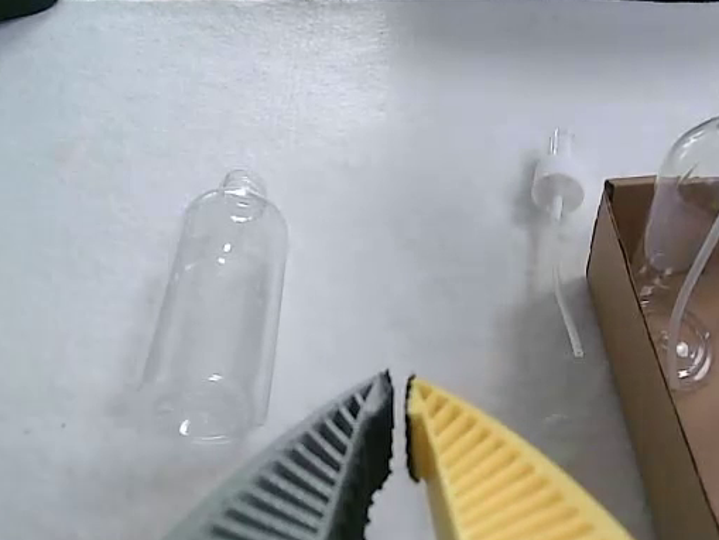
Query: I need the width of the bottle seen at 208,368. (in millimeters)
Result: ~49 millimeters
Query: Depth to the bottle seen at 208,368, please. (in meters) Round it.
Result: ~0.24 meters
